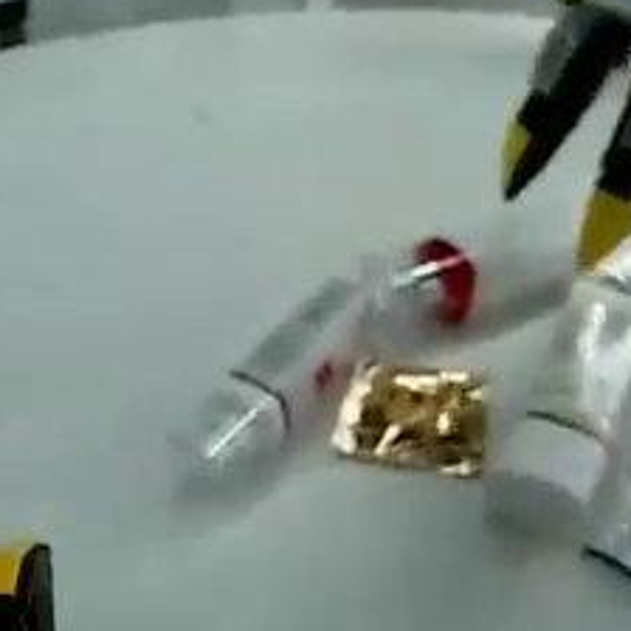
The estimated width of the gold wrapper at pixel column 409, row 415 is 2.5 in.
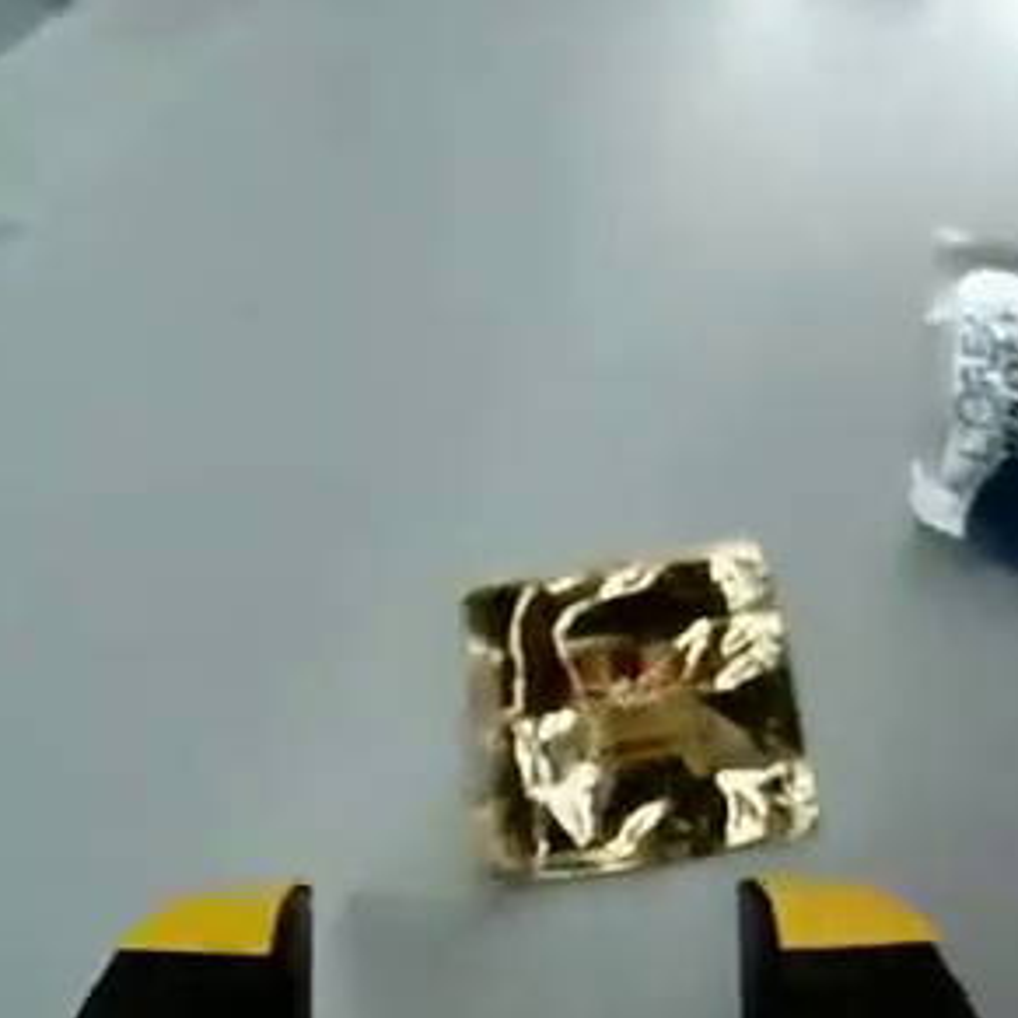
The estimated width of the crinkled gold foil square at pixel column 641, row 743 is 2.5 in.
